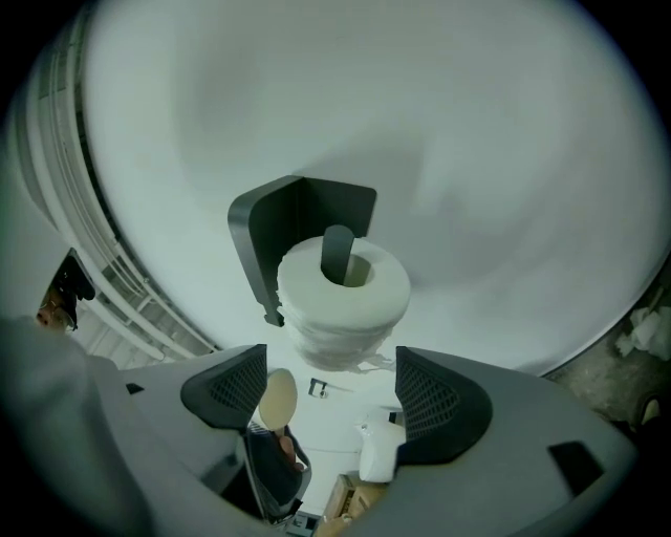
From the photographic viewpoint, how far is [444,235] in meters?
0.149

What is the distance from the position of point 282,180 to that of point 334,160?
53 mm

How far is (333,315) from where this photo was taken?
92mm

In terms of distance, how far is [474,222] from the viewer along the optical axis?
12.9cm

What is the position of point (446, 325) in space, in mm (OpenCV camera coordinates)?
(193, 100, 236)

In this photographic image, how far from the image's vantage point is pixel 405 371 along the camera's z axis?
75mm

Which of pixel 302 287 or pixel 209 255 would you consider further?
pixel 209 255

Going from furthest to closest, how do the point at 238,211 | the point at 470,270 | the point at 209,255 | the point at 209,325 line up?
the point at 209,325, the point at 209,255, the point at 470,270, the point at 238,211

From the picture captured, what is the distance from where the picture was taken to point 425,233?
0.508ft

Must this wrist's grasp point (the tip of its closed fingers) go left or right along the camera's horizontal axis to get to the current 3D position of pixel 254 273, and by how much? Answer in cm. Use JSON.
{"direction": "left", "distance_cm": 6.1}

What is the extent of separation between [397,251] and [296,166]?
14.7 centimetres

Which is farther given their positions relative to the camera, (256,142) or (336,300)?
(256,142)

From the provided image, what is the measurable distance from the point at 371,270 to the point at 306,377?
1.138 metres

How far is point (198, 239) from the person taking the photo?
279 millimetres

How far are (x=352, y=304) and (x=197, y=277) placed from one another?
550 millimetres

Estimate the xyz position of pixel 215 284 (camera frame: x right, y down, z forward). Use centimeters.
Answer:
(-34.8, 4.6, 39.4)

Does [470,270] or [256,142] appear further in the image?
[470,270]

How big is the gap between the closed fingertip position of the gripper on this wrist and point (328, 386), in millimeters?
1117

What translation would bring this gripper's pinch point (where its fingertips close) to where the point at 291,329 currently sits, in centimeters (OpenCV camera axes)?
(-2.4, -0.9, 0.1)

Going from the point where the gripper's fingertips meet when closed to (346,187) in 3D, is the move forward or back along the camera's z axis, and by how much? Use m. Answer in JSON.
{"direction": "forward", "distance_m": 0.040}

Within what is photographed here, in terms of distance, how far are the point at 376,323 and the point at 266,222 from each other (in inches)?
4.16

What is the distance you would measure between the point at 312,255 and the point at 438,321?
24.4 centimetres

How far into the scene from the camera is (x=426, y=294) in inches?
8.17

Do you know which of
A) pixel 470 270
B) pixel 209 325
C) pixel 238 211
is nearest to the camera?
pixel 238 211

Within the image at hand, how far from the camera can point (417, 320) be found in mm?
248

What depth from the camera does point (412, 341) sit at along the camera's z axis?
0.290 meters

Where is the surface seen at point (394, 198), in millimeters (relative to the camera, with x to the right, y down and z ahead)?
(58, -69, 142)
